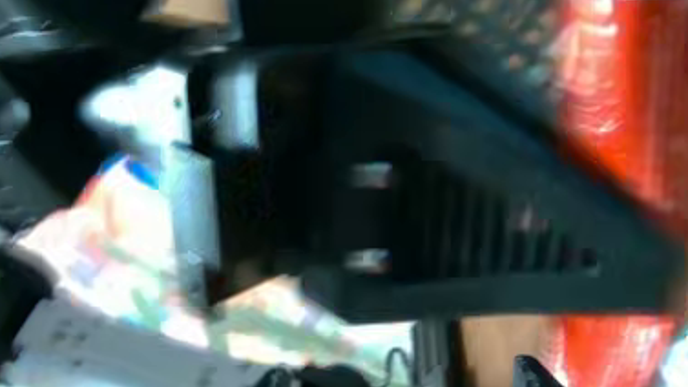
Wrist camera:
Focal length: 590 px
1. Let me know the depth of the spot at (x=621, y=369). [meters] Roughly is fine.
0.12 meters
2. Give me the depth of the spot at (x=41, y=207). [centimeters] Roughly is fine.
22 centimeters
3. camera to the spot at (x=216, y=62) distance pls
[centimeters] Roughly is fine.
13 centimeters
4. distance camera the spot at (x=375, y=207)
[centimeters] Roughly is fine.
14 centimeters
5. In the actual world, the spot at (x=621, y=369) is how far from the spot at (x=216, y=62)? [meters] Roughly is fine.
0.11 meters
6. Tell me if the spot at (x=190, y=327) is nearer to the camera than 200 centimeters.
yes
